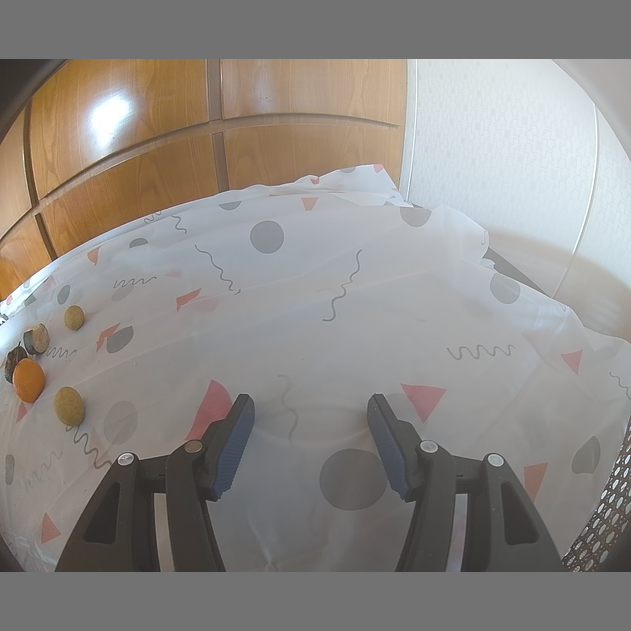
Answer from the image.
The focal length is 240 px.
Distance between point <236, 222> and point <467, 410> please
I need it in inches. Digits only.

11.4

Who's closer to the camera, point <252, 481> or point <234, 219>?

point <252, 481>

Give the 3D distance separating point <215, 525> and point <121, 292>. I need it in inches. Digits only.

9.6

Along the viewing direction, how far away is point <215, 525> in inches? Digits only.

2.9

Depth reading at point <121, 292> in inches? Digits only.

8.0

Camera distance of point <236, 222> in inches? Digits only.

10.2

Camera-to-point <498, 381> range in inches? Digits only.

4.9

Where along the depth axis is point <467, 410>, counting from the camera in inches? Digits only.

4.4

